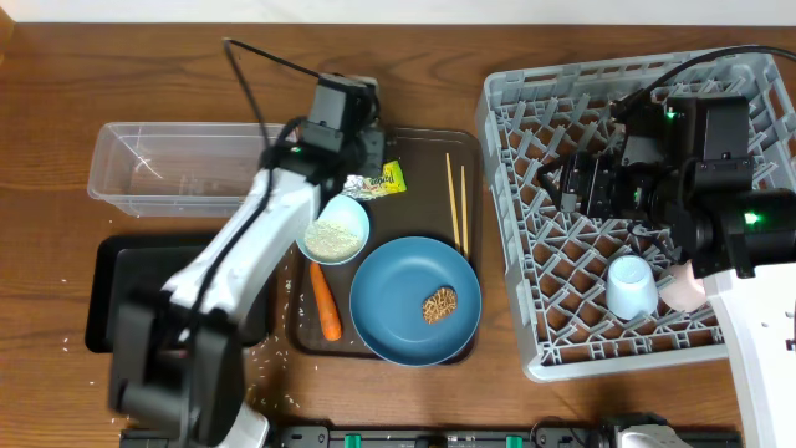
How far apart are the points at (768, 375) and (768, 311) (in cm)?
4.5
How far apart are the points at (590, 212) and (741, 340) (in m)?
0.20
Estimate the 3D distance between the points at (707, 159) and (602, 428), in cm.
40.3
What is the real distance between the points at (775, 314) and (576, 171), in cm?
23.5
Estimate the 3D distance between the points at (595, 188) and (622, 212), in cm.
3.7
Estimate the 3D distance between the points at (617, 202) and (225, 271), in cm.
38.8
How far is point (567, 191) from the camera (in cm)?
59.5
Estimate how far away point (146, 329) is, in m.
0.43
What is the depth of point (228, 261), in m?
0.48
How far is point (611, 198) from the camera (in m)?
0.59
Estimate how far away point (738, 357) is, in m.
0.44
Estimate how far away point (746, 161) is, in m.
0.47
